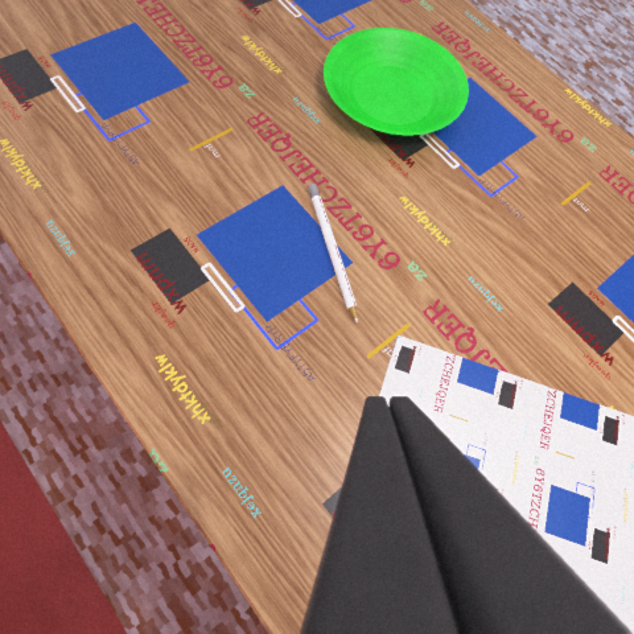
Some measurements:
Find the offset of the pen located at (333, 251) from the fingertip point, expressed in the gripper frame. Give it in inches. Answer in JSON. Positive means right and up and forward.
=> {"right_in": -0.9, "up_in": 1.0, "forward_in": 11.1}
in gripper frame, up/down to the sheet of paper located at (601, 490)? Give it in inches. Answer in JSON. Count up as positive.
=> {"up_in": -5.8}
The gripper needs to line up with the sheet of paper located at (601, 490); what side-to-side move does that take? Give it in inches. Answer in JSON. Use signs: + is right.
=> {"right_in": 7.1}
